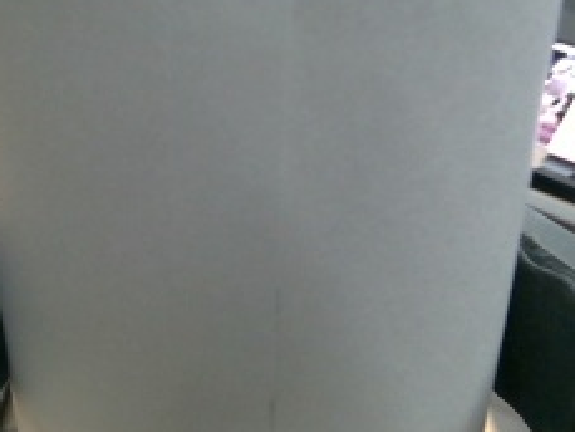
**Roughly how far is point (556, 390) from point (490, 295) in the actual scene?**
0.021 m.

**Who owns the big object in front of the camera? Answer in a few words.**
Can't tell from the photo.

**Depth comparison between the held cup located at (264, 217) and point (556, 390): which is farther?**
Point (556, 390).

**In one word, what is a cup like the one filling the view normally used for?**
Drinking

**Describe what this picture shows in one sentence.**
A plain grey, cup-like object with a faint vertical seam fills most of the view, with dark and purple-and-white things partly visible behind it on the right.

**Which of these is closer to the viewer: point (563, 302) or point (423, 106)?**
Point (423, 106).

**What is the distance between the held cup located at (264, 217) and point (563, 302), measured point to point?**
0.046 m.

